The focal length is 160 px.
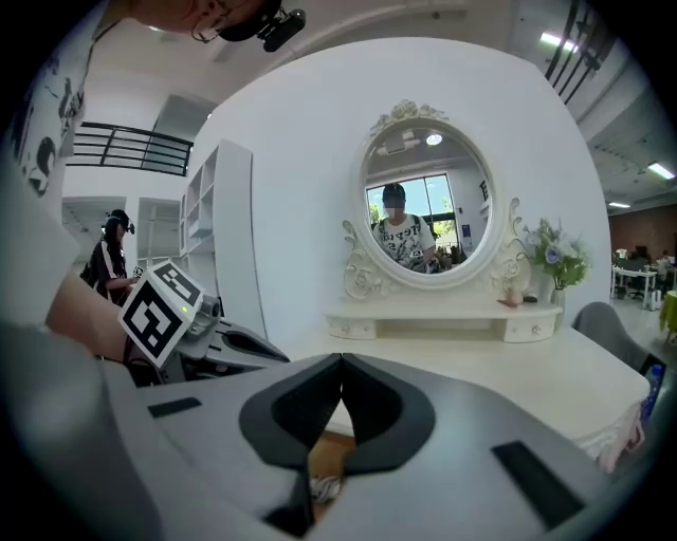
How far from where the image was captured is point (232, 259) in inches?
30.44

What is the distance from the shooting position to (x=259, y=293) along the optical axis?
0.89 m

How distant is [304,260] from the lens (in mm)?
724

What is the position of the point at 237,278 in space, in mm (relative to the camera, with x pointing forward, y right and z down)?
(794, -559, 35)

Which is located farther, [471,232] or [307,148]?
[307,148]

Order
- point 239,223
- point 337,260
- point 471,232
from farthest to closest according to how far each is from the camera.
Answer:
point 239,223, point 337,260, point 471,232

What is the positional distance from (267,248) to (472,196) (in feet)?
3.12

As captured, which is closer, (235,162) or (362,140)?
(362,140)

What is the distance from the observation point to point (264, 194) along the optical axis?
0.81 m

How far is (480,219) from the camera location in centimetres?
42.0

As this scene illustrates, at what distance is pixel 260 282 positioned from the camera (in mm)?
875

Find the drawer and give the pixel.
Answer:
(330, 453)

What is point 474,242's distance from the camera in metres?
0.43

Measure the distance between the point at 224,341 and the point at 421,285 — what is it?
0.54 m

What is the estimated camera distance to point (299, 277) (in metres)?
0.75

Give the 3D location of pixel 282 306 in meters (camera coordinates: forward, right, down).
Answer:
(0.815, -0.300, 0.186)

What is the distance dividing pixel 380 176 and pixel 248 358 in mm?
666

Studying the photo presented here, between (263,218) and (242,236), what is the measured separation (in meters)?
0.16
